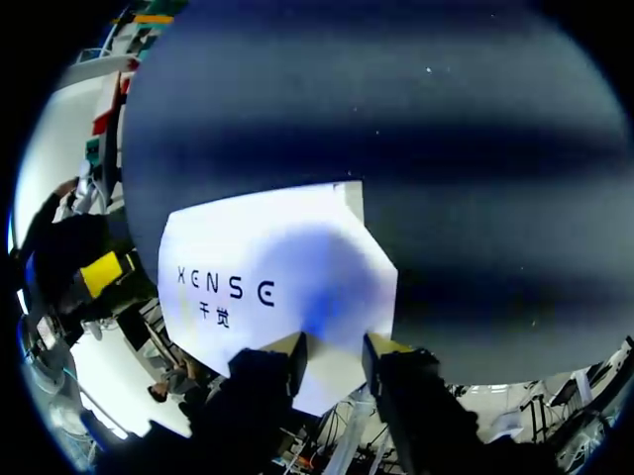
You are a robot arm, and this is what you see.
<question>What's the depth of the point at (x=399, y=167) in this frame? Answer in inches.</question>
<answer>It's about 4.7 in away.</answer>
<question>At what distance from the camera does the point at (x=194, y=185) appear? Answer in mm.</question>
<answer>Depth: 202 mm.</answer>
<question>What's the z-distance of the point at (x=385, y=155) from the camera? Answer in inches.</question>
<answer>4.7 in from the camera.</answer>
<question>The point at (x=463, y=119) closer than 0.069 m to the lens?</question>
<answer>No</answer>
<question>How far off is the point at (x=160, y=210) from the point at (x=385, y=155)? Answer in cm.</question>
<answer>Roughly 35.9 cm in a straight line.</answer>
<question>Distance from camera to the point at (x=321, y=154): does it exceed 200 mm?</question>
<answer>No</answer>
